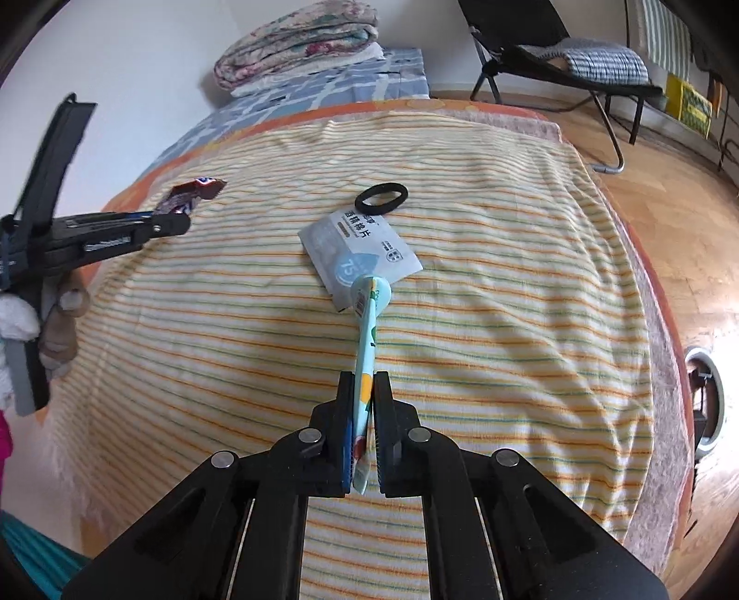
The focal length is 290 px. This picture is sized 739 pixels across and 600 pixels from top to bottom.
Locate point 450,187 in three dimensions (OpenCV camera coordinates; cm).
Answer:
(6.9, -9.5, 20.5)

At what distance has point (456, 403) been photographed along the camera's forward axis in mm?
125

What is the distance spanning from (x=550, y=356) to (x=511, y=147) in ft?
0.750

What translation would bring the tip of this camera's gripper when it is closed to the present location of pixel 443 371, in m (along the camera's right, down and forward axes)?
(0.038, -0.005, 0.005)

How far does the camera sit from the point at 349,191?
0.731ft

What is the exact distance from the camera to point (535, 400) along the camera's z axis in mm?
113

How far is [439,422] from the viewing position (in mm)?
121

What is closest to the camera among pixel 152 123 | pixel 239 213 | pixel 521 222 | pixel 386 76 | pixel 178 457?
pixel 178 457

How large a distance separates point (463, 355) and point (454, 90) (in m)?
1.684

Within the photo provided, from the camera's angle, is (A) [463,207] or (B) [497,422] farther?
(A) [463,207]

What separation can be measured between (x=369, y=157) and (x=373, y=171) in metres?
0.030

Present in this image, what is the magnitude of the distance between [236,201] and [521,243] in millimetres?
259

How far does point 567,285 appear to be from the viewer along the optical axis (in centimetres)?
14.5

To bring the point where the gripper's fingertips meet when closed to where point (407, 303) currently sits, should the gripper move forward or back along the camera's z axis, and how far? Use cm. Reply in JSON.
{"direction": "forward", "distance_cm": 2.9}

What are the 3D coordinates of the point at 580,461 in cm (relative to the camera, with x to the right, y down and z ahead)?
(10.3, 7.4, 9.1)

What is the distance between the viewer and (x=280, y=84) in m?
0.861

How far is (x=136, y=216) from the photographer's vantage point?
0.548 feet

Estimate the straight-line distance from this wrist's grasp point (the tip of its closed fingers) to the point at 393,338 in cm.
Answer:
3.2

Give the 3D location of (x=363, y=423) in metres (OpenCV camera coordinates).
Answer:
(0.000, 0.039, 0.090)

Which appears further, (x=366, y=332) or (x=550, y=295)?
(x=550, y=295)

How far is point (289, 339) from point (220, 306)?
67mm

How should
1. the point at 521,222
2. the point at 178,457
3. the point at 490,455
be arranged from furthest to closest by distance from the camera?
the point at 521,222, the point at 178,457, the point at 490,455

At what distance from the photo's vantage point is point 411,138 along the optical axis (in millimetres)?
260

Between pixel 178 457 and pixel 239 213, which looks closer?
pixel 178 457

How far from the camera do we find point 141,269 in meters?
0.234

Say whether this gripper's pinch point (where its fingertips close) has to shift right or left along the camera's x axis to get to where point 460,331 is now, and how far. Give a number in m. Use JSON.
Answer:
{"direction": "right", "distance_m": 0.050}

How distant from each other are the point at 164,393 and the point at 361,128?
13.13 inches
